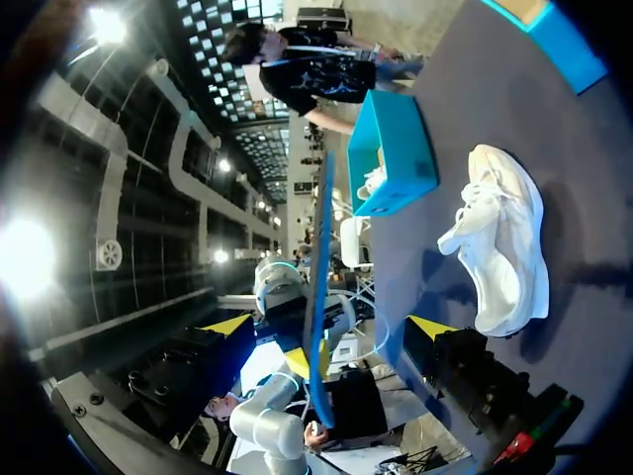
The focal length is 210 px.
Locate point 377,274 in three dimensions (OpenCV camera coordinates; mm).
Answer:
(222, 148, 961)

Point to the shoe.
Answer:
(374, 182)

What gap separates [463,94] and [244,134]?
329.58 inches

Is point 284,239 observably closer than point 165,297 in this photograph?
No

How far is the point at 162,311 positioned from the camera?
163.87 inches

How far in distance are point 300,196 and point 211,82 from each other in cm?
531.2

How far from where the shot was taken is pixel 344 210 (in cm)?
285.7

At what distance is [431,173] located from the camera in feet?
1.47

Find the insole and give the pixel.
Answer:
(318, 278)

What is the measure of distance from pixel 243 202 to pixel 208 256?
2620mm

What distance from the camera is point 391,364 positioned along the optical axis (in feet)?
2.50

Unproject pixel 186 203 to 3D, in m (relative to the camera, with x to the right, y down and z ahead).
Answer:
(-4.416, -1.223, 5.207)

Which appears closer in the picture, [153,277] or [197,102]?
[153,277]

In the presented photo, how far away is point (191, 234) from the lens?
5.49 m

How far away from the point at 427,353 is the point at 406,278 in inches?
24.19

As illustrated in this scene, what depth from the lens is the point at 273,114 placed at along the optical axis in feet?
20.66

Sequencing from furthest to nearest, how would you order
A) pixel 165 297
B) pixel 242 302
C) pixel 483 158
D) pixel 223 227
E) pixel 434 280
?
pixel 223 227
pixel 242 302
pixel 165 297
pixel 434 280
pixel 483 158

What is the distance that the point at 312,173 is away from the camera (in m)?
7.14

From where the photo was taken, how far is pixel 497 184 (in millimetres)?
205
